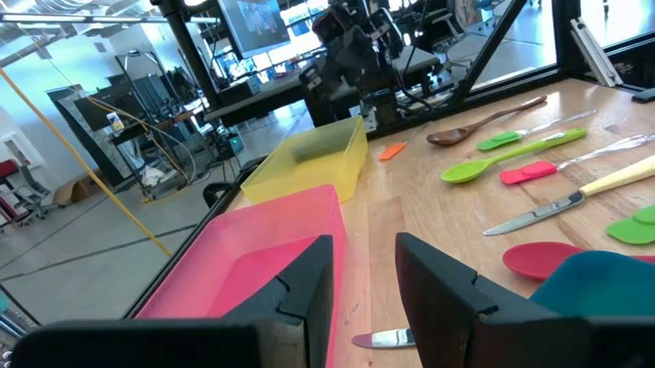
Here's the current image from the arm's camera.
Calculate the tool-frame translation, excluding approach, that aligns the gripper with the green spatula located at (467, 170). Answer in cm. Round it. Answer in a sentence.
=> The alignment correction needed for the green spatula located at (467, 170) in the gripper frame is 18 cm to the right and 8 cm down.
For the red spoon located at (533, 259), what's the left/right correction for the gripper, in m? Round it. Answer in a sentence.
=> Lining my fingers up with the red spoon located at (533, 259) takes a sideways move of 0.16 m to the right.
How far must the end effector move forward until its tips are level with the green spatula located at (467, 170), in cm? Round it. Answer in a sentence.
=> Only counting the approach direction, the green spatula located at (467, 170) is forward of the fingertip plane by 34 cm.
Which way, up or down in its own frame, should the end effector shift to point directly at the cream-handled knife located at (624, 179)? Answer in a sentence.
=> For pointing at the cream-handled knife located at (624, 179), the required vertical shift in the end effector's frame is down.
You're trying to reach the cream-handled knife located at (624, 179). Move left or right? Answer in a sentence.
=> With the gripper as reference, the cream-handled knife located at (624, 179) sits to the right.
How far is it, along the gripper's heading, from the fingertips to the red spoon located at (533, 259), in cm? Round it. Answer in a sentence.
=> In the pointing direction, the distance still to close between the jaws and the red spoon located at (533, 259) is 14 cm.
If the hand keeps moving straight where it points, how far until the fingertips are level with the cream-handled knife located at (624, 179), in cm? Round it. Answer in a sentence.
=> To be level with the cream-handled knife located at (624, 179), the gripper must still advance 22 cm.
